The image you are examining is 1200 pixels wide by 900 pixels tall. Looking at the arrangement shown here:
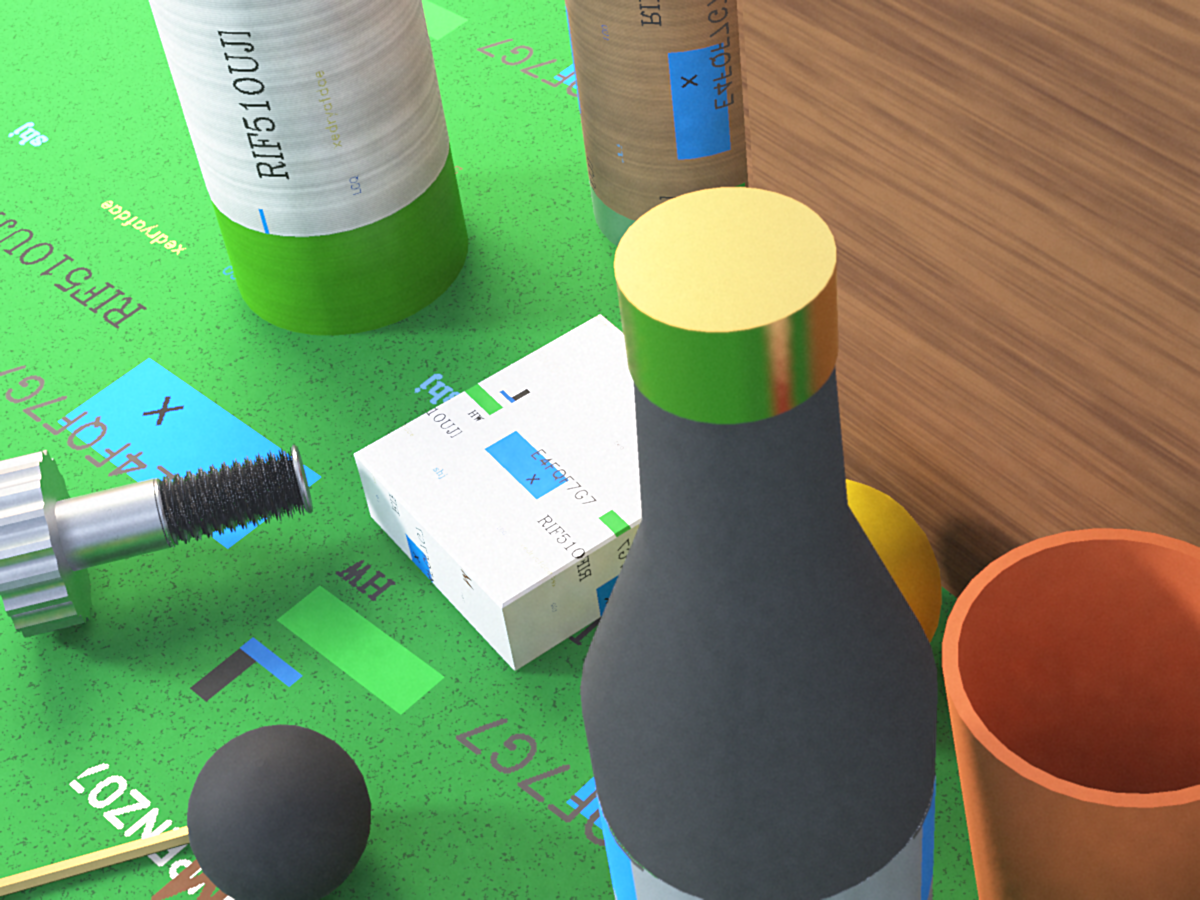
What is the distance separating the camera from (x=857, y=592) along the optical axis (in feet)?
1.000

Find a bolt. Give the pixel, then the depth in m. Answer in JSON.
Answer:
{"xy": [120, 525], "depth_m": 0.527}

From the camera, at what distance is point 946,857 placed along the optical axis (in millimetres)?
466

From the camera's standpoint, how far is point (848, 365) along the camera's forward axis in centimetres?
50.2

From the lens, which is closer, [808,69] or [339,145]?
[808,69]

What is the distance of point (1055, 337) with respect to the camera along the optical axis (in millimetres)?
427

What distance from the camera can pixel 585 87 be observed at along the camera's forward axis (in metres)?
0.597

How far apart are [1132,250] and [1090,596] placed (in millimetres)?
76

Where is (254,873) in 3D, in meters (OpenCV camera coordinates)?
(-0.078, 0.095, 0.448)

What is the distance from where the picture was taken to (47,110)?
721 millimetres

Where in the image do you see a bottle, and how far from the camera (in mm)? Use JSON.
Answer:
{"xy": [752, 589], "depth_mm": 294}

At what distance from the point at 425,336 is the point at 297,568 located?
9.7cm

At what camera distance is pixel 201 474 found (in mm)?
535

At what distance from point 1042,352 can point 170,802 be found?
0.792 feet

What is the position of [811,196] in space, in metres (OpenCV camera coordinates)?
(0.051, -0.061, 0.475)

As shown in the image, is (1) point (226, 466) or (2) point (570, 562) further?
(1) point (226, 466)

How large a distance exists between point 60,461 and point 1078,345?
313 millimetres

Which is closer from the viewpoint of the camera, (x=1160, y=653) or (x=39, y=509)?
(x=1160, y=653)

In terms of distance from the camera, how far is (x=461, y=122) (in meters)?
0.689
